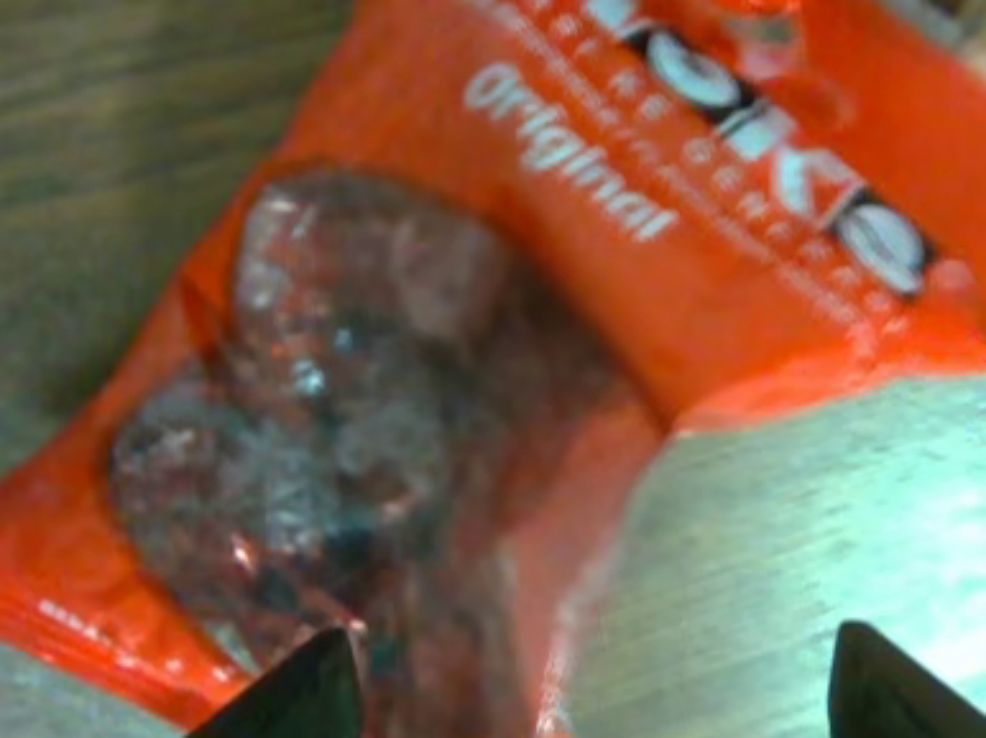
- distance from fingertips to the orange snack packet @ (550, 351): 4.0 centimeters
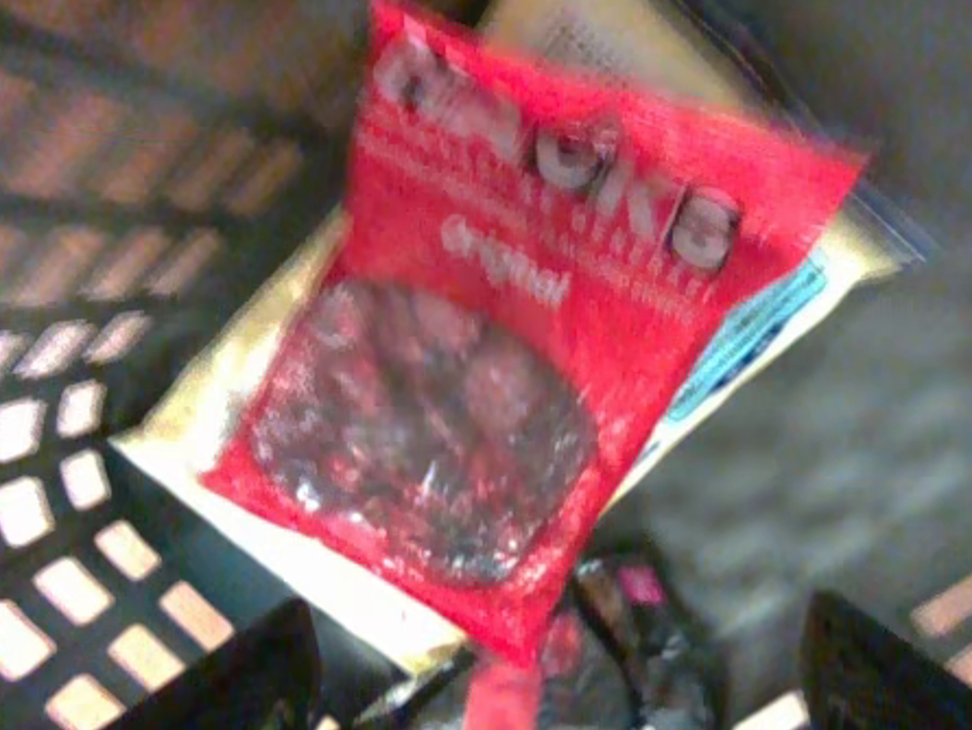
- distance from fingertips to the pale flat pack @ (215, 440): 16.9 centimeters
